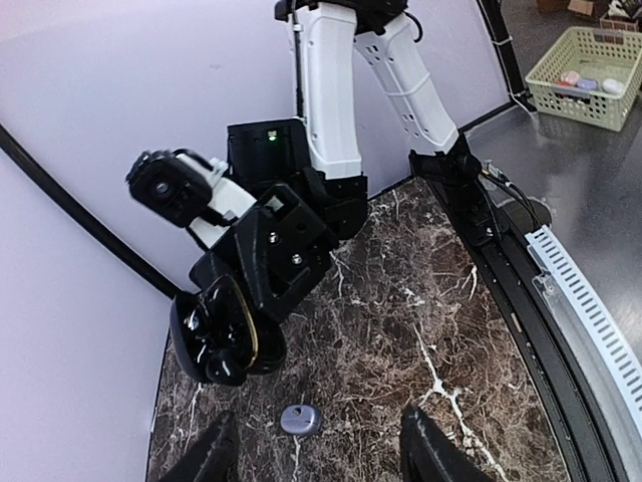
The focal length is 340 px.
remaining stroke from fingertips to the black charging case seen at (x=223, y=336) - 5.8 cm
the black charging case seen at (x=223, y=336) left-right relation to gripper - Left
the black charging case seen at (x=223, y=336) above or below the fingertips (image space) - Above
